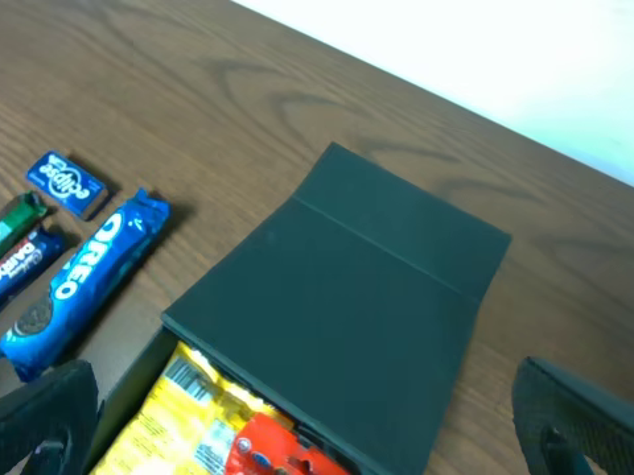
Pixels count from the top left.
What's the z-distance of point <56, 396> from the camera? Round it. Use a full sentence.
The camera sees point <56, 396> at a depth of 8 cm.
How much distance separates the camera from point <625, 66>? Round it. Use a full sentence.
The camera depth at point <625, 66> is 38 cm.
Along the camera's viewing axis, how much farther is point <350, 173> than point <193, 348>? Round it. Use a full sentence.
Subtracting the depth of point <193, 348> from that of point <350, 173> gives 14 cm.
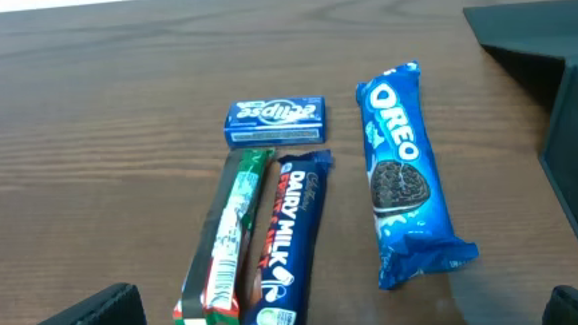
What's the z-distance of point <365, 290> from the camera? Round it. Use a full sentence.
The camera sees point <365, 290> at a depth of 25 cm.
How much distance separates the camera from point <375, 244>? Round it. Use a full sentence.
The camera depth at point <375, 244> is 27 cm.
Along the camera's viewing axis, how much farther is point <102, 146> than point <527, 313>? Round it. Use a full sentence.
Subtracting the depth of point <527, 313> from that of point <102, 146> gives 17 cm.
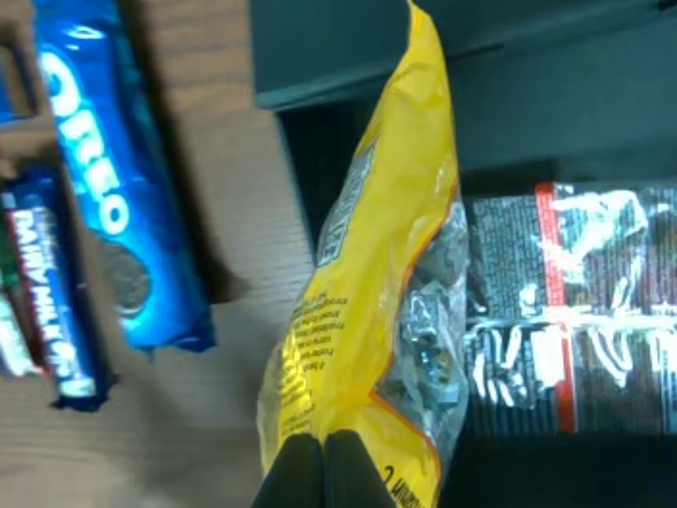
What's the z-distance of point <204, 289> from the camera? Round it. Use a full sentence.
The camera sees point <204, 289> at a depth of 32 cm.
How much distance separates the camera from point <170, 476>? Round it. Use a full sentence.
The camera depth at point <170, 476> is 37 cm.
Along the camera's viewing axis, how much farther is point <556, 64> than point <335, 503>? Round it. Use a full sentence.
Subtracting the depth of point <335, 503> from that of point <556, 64> gives 18 cm.
